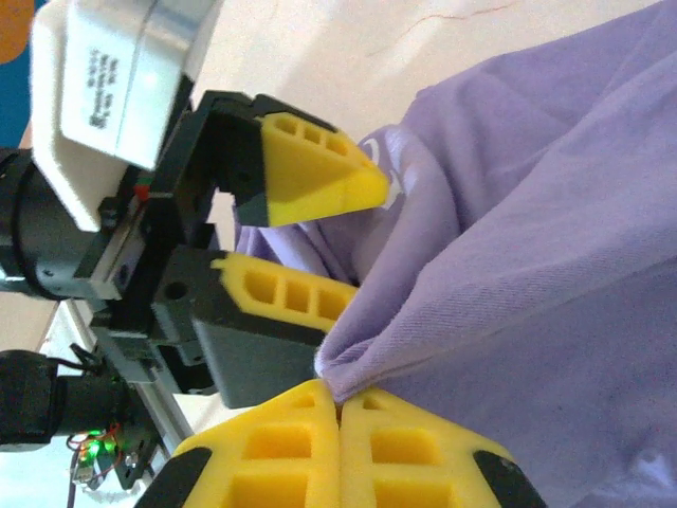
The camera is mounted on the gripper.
Of the point at x=56, y=435 and the point at x=124, y=142, the more remote from the camera is the point at x=56, y=435.
Of the point at x=487, y=64 and the point at x=291, y=292, the more remote from the camera is the point at x=487, y=64.
Of the point at x=548, y=22 and the point at x=366, y=68, the more remote from the camera is the point at x=366, y=68.
The image puts the point at x=229, y=158 at a depth of 7.3 inches.
The point at x=487, y=64 and the point at x=291, y=292 sit about 8.0 inches from each other.
The distance of the point at x=548, y=22 from the point at x=366, y=68 is about 5.6 inches.
